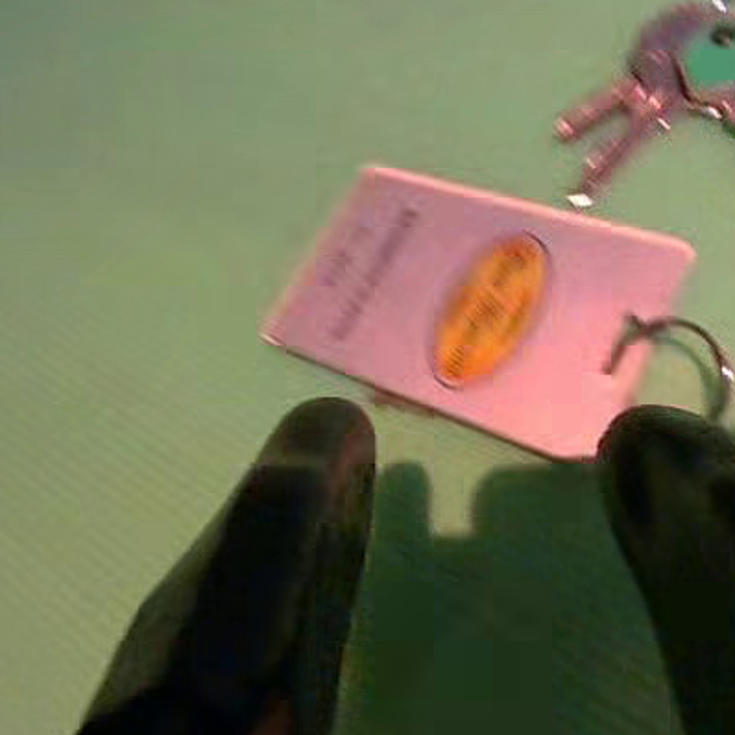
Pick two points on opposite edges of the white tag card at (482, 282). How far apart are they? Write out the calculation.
Actual size ≈ 4.7 cm
Edge pixels: (432, 409), (516, 199)
Size in pixels = sqrt((516 - 432)^2 + (409 - 199)^2) = 226 px
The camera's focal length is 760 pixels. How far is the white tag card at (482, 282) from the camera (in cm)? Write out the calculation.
Depth = focal length * actual size / size in pixels = 760 * 4.7 / 226 = 15.8 cm
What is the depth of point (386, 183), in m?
0.17
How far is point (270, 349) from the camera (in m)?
0.17
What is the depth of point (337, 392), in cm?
15.7
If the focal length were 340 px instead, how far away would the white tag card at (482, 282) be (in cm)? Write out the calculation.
Depth = focal length * actual size / size in pixels = 340 * 4.7 / 226 = 7.1 cm
